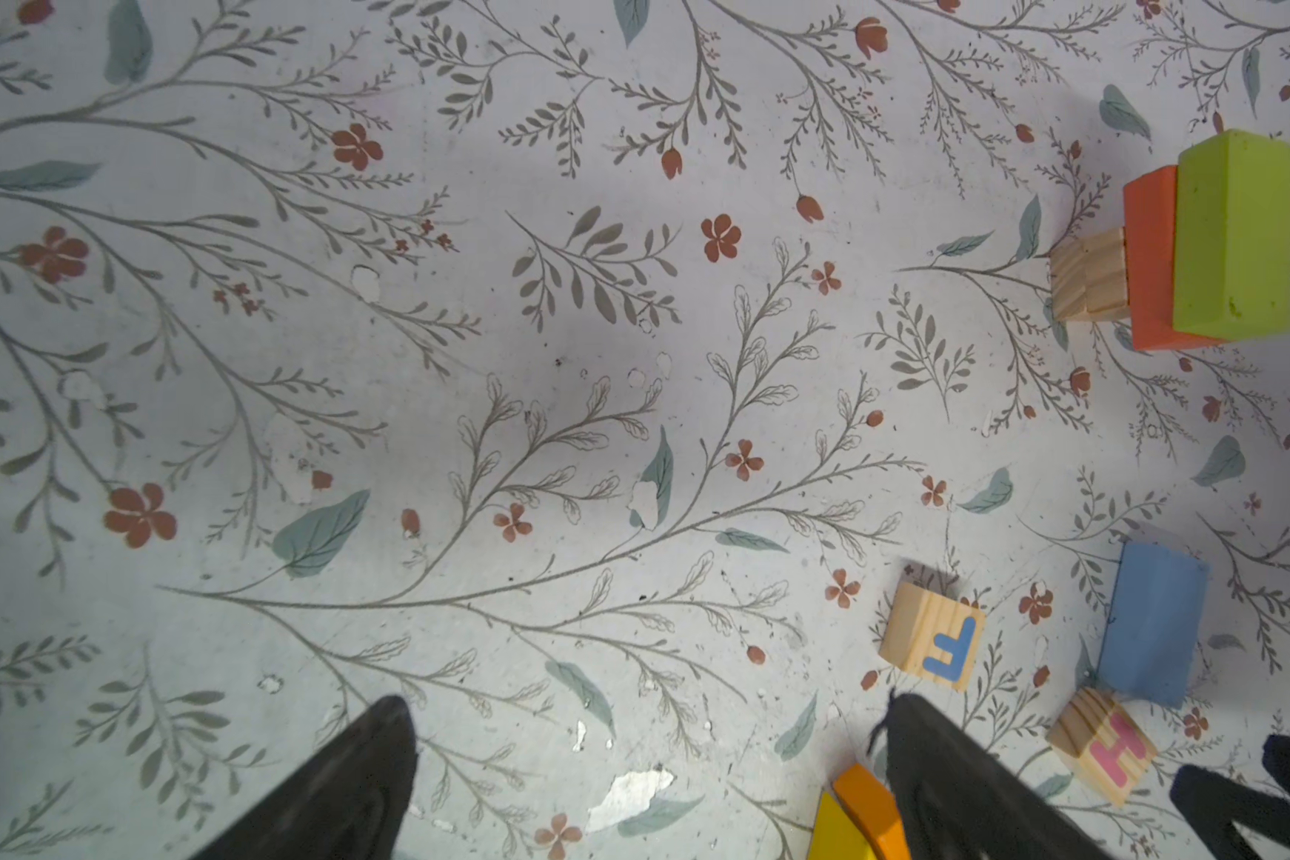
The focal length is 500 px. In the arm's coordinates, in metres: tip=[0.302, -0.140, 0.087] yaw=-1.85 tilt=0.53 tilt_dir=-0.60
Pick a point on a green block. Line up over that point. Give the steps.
Green block: at (1233, 239)
Where the gripper would land: (607, 600)
Offset right in the image ≈ 0.198 m
Offset up in the image ≈ 0.114 m
Image right, in the arm's axes = (cos(yaw), sin(yaw)) = (cos(-1.85), sin(-1.85)) = (-0.276, -0.961)
Image up, in the arm's axes = (-sin(yaw), cos(yaw)) = (0.961, -0.276)
Move = offset right · image right + offset up · image up = 0.198 · (-0.276, -0.961) + 0.114 · (0.961, -0.276) = (0.055, -0.222) m
New position = tip + move = (0.302, -0.140) + (0.055, -0.222) = (0.357, -0.362) m
Length of the move = √(0.055² + (-0.222)²) = 0.229 m
Lined up before the move (within 0.02 m)? 0.229 ≥ 0.02, so no
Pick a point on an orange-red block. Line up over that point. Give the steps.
Orange-red block: at (1148, 261)
Where the gripper would land: (607, 600)
Offset right in the image ≈ 0.197 m
Offset up in the image ≈ 0.116 m
Image right, in the arm's axes = (cos(yaw), sin(yaw)) = (cos(-1.85), sin(-1.85)) = (-0.276, -0.961)
Image up, in the arm's axes = (-sin(yaw), cos(yaw)) = (0.961, -0.276)
Move = offset right · image right + offset up · image up = 0.197 · (-0.276, -0.961) + 0.116 · (0.961, -0.276) = (0.057, -0.221) m
New position = tip + move = (0.302, -0.140) + (0.057, -0.221) = (0.359, -0.361) m
Length of the move = √(0.057² + (-0.221)²) = 0.228 m
Lined up before the move (within 0.02 m)? 0.228 ≥ 0.02, so no
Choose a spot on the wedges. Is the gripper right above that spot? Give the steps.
Wedges: at (855, 832)
Where the gripper would land: (607, 600)
Offset right in the image ≈ 0.085 m
Offset up in the image ≈ -0.075 m
Image right, in the arm's axes = (cos(yaw), sin(yaw)) = (cos(-1.85), sin(-1.85)) = (-0.276, -0.961)
Image up, in the arm's axes = (-sin(yaw), cos(yaw)) = (0.961, -0.276)
Move = offset right · image right + offset up · image up = 0.085 · (-0.276, -0.961) + (-0.075) · (0.961, -0.276) = (-0.096, -0.061) m
New position = tip + move = (0.302, -0.140) + (-0.096, -0.061) = (0.206, -0.201) m
Length of the move = √((-0.096)² + (-0.061)²) = 0.114 m
Lined up (within 0.02 m)? 0.114 ≥ 0.02, so no
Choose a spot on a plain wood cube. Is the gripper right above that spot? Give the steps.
Plain wood cube: at (1087, 272)
Where the gripper would land: (607, 600)
Offset right in the image ≈ 0.196 m
Offset up in the image ≈ 0.119 m
Image right, in the arm's axes = (cos(yaw), sin(yaw)) = (cos(-1.85), sin(-1.85)) = (-0.276, -0.961)
Image up, in the arm's axes = (-sin(yaw), cos(yaw)) = (0.961, -0.276)
Move = offset right · image right + offset up · image up = 0.196 · (-0.276, -0.961) + 0.119 · (0.961, -0.276) = (0.060, -0.221) m
New position = tip + move = (0.302, -0.140) + (0.060, -0.221) = (0.362, -0.361) m
Length of the move = √(0.060² + (-0.221)²) = 0.229 m
Lined up (within 0.02 m)? 0.229 ≥ 0.02, so no
